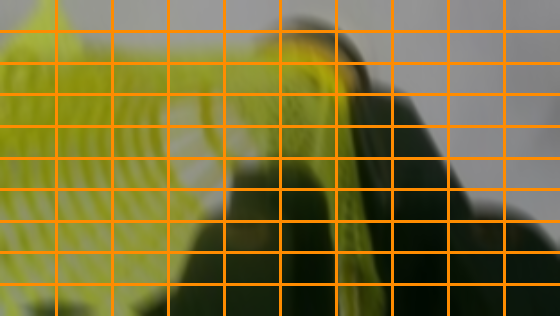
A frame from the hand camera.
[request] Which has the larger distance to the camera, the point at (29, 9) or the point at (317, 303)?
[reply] I think the point at (29, 9).
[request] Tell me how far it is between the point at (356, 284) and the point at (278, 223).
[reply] Roughly 1.8 cm in a straight line.
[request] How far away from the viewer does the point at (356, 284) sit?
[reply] It's roughly 8.7 cm from the lens.
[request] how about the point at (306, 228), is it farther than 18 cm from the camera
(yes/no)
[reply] No.
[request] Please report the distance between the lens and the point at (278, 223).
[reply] Maybe 7.7 cm.
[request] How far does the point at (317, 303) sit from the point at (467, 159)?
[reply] Straight line: 27.1 cm.
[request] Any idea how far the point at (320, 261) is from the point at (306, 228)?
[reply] It comes to 0.5 cm.
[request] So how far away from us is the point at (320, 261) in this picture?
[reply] That's 8.3 cm.
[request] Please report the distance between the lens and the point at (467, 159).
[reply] Maybe 33.5 cm.
